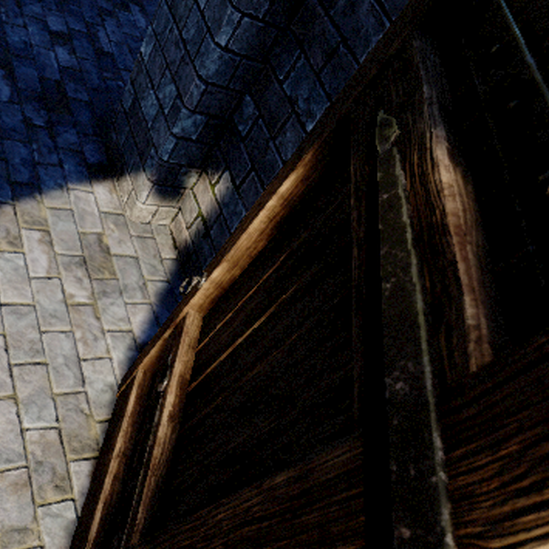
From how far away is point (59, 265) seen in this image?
295 cm

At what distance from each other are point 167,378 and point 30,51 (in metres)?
3.40

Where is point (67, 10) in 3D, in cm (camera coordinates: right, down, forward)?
(-188, -230, 463)

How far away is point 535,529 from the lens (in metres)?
0.45

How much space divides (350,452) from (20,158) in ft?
10.9

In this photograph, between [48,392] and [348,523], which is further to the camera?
[48,392]

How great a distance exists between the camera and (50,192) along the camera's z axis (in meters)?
3.26

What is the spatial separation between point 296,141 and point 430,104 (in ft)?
5.42

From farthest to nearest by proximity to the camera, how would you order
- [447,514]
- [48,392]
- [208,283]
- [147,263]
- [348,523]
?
1. [147,263]
2. [48,392]
3. [208,283]
4. [348,523]
5. [447,514]

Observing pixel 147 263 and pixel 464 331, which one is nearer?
pixel 464 331

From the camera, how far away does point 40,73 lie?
3922mm

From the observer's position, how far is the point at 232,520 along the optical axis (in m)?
0.89

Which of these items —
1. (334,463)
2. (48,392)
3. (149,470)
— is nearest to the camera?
(334,463)

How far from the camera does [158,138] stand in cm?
319

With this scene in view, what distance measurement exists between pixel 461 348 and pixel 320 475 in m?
0.28

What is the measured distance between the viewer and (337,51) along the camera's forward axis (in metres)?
2.51

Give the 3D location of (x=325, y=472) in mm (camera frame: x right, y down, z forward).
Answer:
(77, 305, 737)

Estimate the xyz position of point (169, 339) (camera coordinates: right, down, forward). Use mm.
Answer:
(-469, 293, 2121)

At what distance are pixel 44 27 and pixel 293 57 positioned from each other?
272 cm

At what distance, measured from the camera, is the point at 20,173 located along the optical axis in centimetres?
321

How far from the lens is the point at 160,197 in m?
3.43

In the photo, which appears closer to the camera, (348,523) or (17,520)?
(348,523)

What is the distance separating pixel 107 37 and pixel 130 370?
350 centimetres
